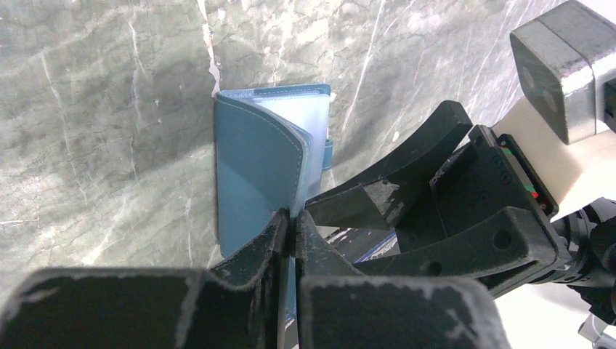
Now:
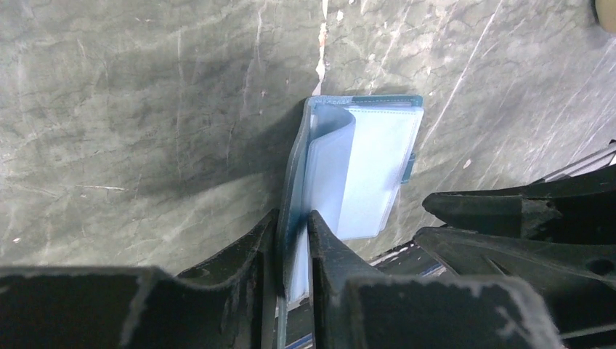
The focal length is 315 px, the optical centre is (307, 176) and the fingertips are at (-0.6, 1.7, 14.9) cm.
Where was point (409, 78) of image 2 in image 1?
[312, 64]
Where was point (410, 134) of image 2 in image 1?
[323, 120]
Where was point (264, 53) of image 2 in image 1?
[146, 62]
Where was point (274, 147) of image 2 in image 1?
[185, 152]
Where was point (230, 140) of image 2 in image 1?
[133, 153]
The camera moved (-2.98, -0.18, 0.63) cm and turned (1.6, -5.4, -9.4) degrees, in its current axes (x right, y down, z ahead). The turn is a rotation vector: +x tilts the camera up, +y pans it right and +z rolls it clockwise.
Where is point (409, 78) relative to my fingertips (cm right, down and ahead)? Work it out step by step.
Match in image 1: (312, 64)
Lens distortion: small
Without the rotation = (312, 64) rotated by (-1.6, 5.4, 9.4) degrees = (359, 78)
Shift in x = 359 - 409 = -50 px
Pixels from centre = 359 - 307 = 52 px
Depth = (focal length · move right - pixels from centre · move ahead) / shift = (315 · (-2.98) - 52 · 0.63) / (-50) = (-938.7 - 32.76) / (-50) = -971.46 / (-50) = 19.4 cm
Right of the camera = (x - centre x) · depth / focal length = (409 - 307) · 19.4 / 315 = 6.3 cm
Down from the camera = (y - centre y) · depth / focal length = (78 - 176) · 19.4 / 315 = -6.0 cm
From the fingertips = (right, down, depth) - fingertips = (6.3, -6.0, 19.4) - (-0.6, 1.7, 14.9) = (6.9, -7.7, 4.5) cm
Between the fingers? no
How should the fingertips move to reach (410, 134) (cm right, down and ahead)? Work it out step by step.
Match in image 1: (323, 120)
Lens distortion: small
Without the rotation = (323, 120) rotated by (-1.6, 5.4, 9.4) degrees = (361, 134)
Shift in x = 361 - 410 = -49 px
Pixels from centre = 361 - 307 = 54 px
Depth = (focal length · move right - pixels from centre · move ahead) / shift = (315 · (-2.98) - 54 · 0.63) / (-49) = (-938.7 - 34.02) / (-49) = -972.72 / (-49) = 19.9 cm
Right of the camera = (x - centre x) · depth / focal length = (410 - 307) · 19.9 / 315 = 6.5 cm
Down from the camera = (y - centre y) · depth / focal length = (134 - 176) · 19.9 / 315 = -2.7 cm
From the fingertips = (right, down, depth) - fingertips = (6.5, -2.7, 19.9) - (-0.6, 1.7, 14.9) = (7.1, -4.4, 5.0) cm
Between the fingers? no
